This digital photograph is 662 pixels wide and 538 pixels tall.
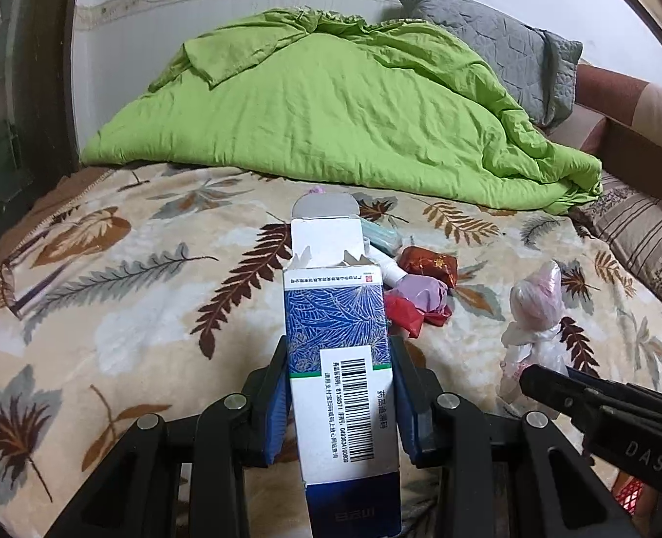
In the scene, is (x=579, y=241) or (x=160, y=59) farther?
(x=160, y=59)

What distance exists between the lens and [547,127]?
0.76 metres

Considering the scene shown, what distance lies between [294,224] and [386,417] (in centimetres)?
9.1

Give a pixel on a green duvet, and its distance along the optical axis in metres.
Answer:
[334,108], 0.550 metres

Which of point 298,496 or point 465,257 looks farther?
point 465,257

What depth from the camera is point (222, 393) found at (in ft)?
0.61

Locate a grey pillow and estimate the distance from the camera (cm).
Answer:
(500, 59), 63.8 cm

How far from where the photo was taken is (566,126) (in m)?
0.71

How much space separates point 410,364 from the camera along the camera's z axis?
0.316ft

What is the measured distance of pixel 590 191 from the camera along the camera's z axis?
538 mm

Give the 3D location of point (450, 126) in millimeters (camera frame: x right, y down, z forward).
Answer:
(276, -332, 604)

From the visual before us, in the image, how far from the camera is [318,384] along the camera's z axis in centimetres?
9.1

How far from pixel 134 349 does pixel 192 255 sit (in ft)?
0.44

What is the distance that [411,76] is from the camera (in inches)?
24.33

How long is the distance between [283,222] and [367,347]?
323mm

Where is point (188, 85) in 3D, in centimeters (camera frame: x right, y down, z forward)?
(-30.9, -39.1, 50.2)

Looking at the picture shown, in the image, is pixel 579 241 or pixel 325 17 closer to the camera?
pixel 579 241

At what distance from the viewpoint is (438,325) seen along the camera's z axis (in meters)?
0.27

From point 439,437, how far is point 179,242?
336mm
